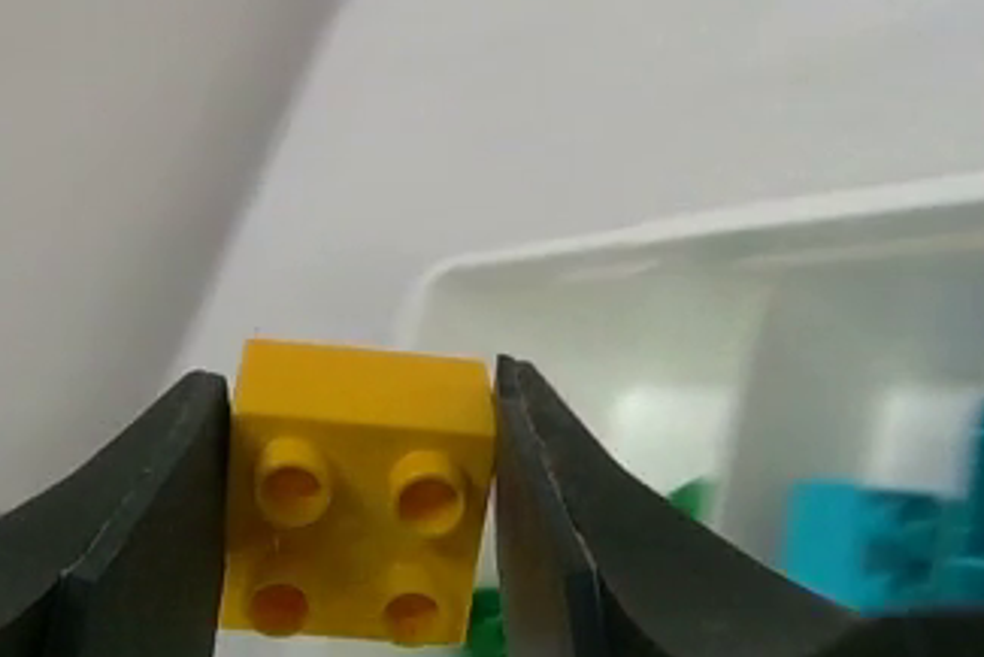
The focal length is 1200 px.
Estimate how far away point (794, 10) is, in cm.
45.2
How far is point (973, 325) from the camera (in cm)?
29.0
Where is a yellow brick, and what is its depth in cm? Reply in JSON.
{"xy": [361, 449], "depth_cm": 13.9}
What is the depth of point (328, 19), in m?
0.809
